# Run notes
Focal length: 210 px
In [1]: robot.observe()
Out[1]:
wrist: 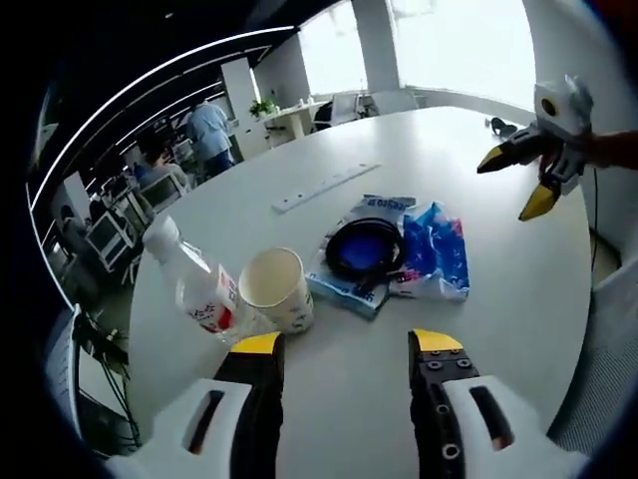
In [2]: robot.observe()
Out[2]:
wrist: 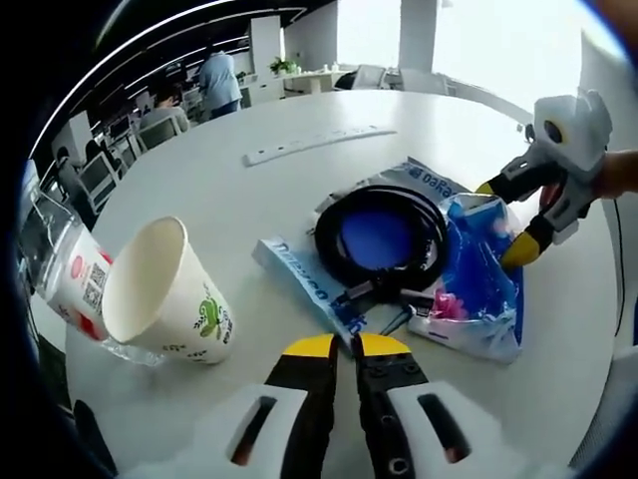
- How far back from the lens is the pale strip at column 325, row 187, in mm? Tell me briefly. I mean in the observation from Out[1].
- 477 millimeters, roughly.
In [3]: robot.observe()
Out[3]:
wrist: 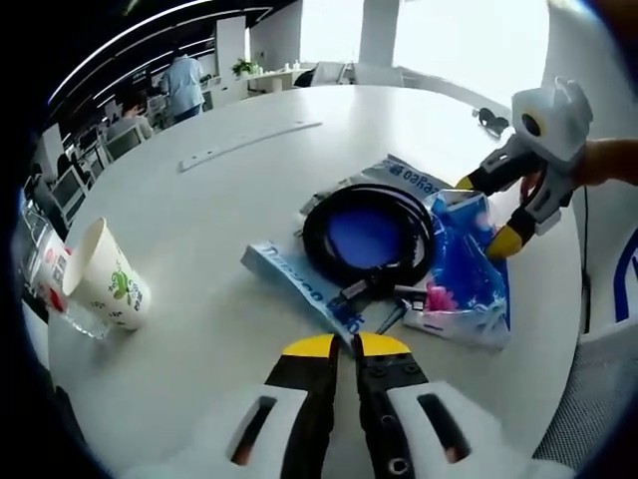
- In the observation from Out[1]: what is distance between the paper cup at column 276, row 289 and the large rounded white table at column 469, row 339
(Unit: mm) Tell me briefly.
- Roughly 221 millimeters in a straight line.
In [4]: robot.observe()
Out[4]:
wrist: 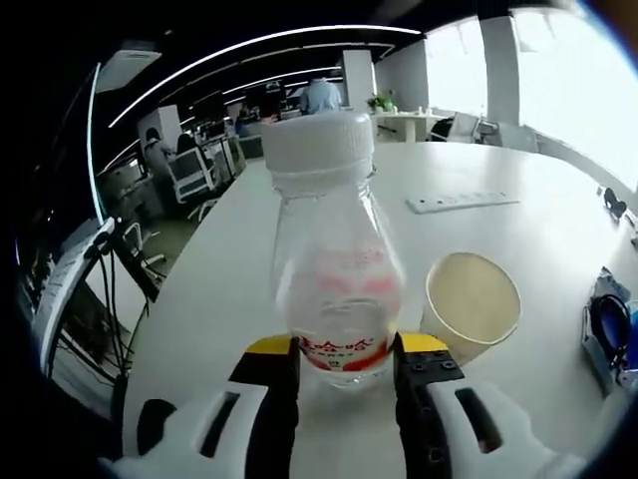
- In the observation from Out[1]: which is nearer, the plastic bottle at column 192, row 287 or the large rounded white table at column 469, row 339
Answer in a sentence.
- The plastic bottle sits closer.
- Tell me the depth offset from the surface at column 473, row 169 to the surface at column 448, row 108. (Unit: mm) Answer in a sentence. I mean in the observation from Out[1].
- Depth difference is 836 millimeters.
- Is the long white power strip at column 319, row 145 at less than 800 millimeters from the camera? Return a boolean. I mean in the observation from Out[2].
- true
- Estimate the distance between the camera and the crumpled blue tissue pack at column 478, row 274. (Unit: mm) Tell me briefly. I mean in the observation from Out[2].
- Depth: 133 millimeters.
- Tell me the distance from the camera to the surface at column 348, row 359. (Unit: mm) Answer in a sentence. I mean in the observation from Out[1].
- It's 197 millimeters away.
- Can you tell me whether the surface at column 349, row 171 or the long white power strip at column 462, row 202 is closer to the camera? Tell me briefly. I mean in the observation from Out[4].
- The surface at column 349, row 171.
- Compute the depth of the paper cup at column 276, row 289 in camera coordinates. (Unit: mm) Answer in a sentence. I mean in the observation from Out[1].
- The camera is 223 millimeters from the paper cup at column 276, row 289.
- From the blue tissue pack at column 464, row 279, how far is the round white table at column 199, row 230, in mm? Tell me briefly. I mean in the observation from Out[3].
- approx 253 millimeters
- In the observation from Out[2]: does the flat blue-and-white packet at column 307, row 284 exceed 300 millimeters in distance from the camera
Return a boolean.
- false
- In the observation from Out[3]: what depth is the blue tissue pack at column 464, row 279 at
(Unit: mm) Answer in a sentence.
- It's roughly 146 millimeters from the lens.
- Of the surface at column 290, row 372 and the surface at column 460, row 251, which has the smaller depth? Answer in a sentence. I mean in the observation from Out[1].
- The surface at column 290, row 372 is the nearer one.
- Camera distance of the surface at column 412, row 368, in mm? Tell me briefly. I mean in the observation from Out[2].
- Estimated at 71 millimeters.
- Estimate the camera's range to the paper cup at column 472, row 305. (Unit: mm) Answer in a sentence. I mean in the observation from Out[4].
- Its depth is about 132 millimeters.
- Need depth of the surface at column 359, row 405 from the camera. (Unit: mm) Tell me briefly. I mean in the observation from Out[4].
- About 130 millimeters from the camera.
